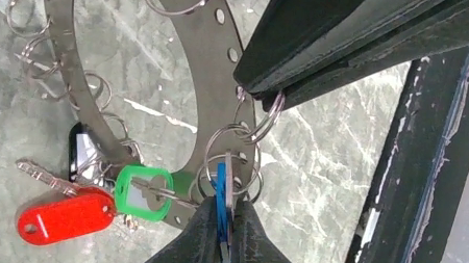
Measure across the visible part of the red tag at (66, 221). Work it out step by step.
True size ≈ 2.0 cm
Edges: (60, 200), (72, 237)
Size in the image = √((72 - 60)² + (237 - 200)²) = 39 px
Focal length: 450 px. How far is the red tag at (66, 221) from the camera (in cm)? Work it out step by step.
Distance = focal length × true size / size in the image = 450 × 2.0 / 39 = 23.1 cm
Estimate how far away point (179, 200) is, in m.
0.160
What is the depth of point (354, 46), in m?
0.100
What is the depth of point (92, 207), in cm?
23.2
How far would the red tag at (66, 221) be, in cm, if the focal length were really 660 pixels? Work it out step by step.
Distance = focal length × true size / size in the image = 660 × 2.0 / 39 = 33.8 cm
